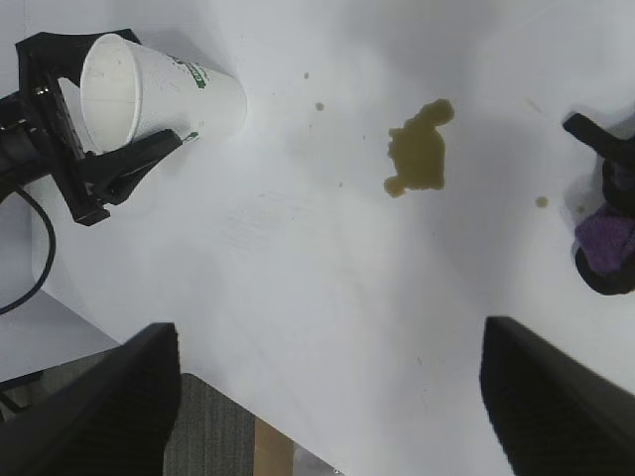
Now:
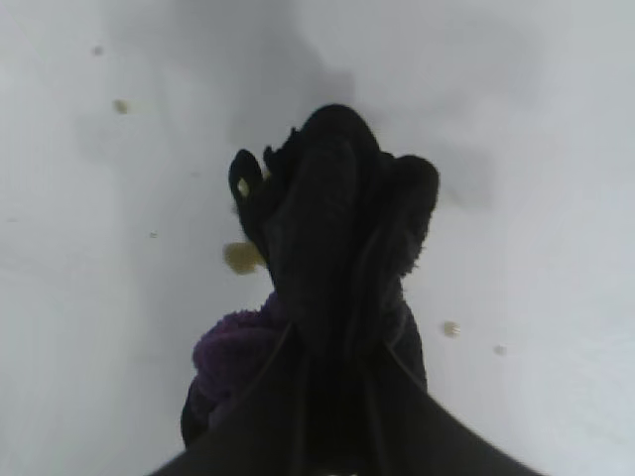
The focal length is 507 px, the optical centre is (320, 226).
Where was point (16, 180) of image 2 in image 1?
[254, 175]
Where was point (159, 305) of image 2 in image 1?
[340, 234]
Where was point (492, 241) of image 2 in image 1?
[550, 133]
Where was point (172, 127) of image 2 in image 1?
[336, 117]
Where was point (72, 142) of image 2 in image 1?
[282, 143]
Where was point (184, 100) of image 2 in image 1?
[341, 99]
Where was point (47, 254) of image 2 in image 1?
[274, 217]
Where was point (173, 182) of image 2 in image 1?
[340, 152]
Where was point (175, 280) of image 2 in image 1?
[348, 215]
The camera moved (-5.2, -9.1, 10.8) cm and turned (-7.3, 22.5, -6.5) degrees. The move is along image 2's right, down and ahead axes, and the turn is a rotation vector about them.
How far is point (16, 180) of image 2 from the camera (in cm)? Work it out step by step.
Same point in image 1: (254, 175)
Lens distortion: small
Corrected for the turn = (254, 175) rotated by (7.3, -22.5, 6.5) degrees = (36, 74)
Disparity in y = 74 - 180 = -106 px
Pixels from centre = 74 - 226 = -152 px
Depth = (focal length × move down - pixels from centre × move ahead) / disparity = (507 × (-9.1) - (-152) × 10.8) / (-106) = (-4613.7 - (-1641.6)) / (-106) = -2972.1 / (-106) = 28.0 cm
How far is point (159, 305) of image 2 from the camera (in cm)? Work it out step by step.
Same point in image 1: (340, 234)
Lens distortion: small
Corrected for the turn = (340, 234) rotated by (7.3, -22.5, 6.5) degrees = (135, 157)
Disparity in y = 157 - 305 = -148 px
Pixels from centre = 157 - 226 = -69 px
Depth = (focal length × move down - pixels from centre × move ahead) / disparity = (507 × (-9.1) - (-69) × 10.8) / (-148) = (-4613.7 - (-745.2)) / (-148) = -3868.5 / (-148) = 26.1 cm
